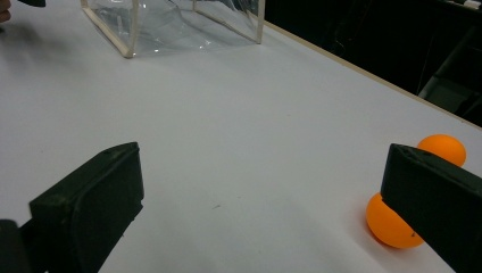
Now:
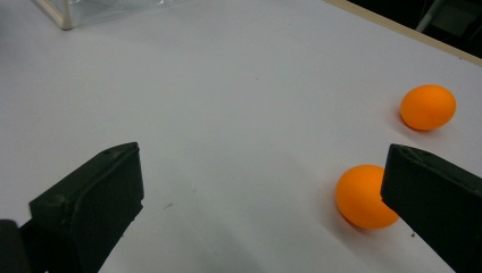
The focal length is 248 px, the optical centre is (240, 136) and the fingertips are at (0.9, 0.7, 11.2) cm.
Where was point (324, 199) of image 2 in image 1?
[355, 221]
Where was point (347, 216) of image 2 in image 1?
[378, 236]
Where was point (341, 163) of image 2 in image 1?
[368, 191]
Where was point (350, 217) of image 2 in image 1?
[382, 237]
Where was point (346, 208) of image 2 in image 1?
[377, 229]
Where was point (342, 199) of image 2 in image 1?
[372, 221]
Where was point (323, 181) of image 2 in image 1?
[352, 205]
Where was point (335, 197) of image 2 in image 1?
[366, 219]
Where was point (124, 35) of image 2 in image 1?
[176, 68]
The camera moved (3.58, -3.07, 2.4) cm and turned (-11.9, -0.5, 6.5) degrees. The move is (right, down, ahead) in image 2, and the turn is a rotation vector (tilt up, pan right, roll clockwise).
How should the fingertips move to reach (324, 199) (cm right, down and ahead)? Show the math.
Same point in image 1: (355, 221)
Lens distortion: small
Without the rotation = (355, 221) rotated by (11.9, 0.5, -6.5) degrees = (358, 154)
Parallax in y = 154 - 199 = -45 px
Pixels from centre = 154 - 136 = 18 px
Depth = (focal length · move down - pixels from centre · move ahead) / parallax = (248 · (-3.07) - 18 · 2.4) / (-45) = (-761.36 - 43.2) / (-45) = -804.56 / (-45) = 17.9 cm
Right of the camera = (x - centre x) · depth / focal length = (324 - 240) · 17.9 / 248 = 6.1 cm
Down from the camera = (y - centre y) · depth / focal length = (199 - 136) · 17.9 / 248 = 4.5 cm
Offset = (right, down, depth) - fingertips = (6.1, 4.5, 17.9) - (0.9, 0.7, 11.2) = (5.2, 3.8, 6.7) cm
Between the fingers? no
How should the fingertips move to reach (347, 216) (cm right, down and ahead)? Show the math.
Same point in image 1: (378, 236)
Lens distortion: small
Without the rotation = (378, 236) rotated by (11.9, 0.5, -6.5) degrees = (381, 165)
Parallax in y = 165 - 216 = -51 px
Pixels from centre = 165 - 136 = 29 px
Depth = (focal length · move down - pixels from centre · move ahead) / parallax = (248 · (-3.07) - 29 · 2.4) / (-51) = (-761.36 - 69.6) / (-51) = -830.96 / (-51) = 16.3 cm
Right of the camera = (x - centre x) · depth / focal length = (347 - 240) · 16.3 / 248 = 7.0 cm
Down from the camera = (y - centre y) · depth / focal length = (216 - 136) · 16.3 / 248 = 5.3 cm
Offset = (right, down, depth) - fingertips = (7.0, 5.3, 16.3) - (0.9, 0.7, 11.2) = (6.1, 4.6, 5.1) cm
Between the fingers? no
